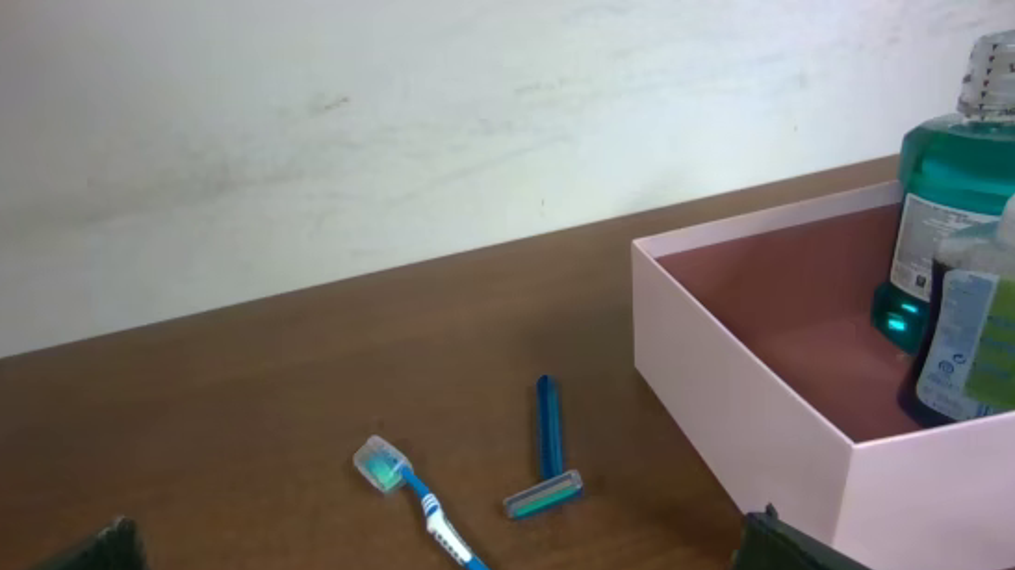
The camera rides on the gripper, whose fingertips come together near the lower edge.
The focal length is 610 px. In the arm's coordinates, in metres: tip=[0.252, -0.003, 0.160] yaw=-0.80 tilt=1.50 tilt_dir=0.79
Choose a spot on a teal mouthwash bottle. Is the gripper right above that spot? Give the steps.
Teal mouthwash bottle: at (969, 151)
Going straight down, the gripper lands: below the picture
Offset right in the picture ≈ 0.253 m
Offset up in the picture ≈ 0.234 m
Picture right, in the arm's axes = (cos(yaw), sin(yaw)) = (cos(-0.80), sin(-0.80)) = (0.697, -0.717)
Picture up, in the arm's axes = (-sin(yaw), cos(yaw)) = (0.717, 0.697)
Move = offset right × picture right + offset up × picture up = 0.253 × (0.697, -0.717) + 0.234 × (0.717, 0.697) = (0.344, -0.018) m
Target = tip + move = (0.252, -0.003) + (0.344, -0.018) = (0.596, -0.021) m
Distance to move = √(0.344² + (-0.018)²) = 0.344 m
Lined up (within 0.02 m)? 0.344 ≥ 0.02, so no
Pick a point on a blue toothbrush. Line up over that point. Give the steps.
Blue toothbrush: at (383, 465)
Going straight down, the gripper lands: below the picture
Offset right in the picture ≈ -0.068 m
Offset up in the picture ≈ 0.201 m
Picture right, in the arm's axes = (cos(yaw), sin(yaw)) = (cos(-0.80), sin(-0.80)) = (0.697, -0.717)
Picture up, in the arm's axes = (-sin(yaw), cos(yaw)) = (0.717, 0.697)
Move = offset right × picture right + offset up × picture up = -0.068 × (0.697, -0.717) + 0.201 × (0.717, 0.697) = (0.097, 0.189) m
Target = tip + move = (0.252, -0.003) + (0.097, 0.189) = (0.349, 0.186) m
Distance to move = √(0.097² + 0.189²) = 0.212 m
Lined up before moving (within 0.02 m)? 0.212 ≥ 0.02, so no
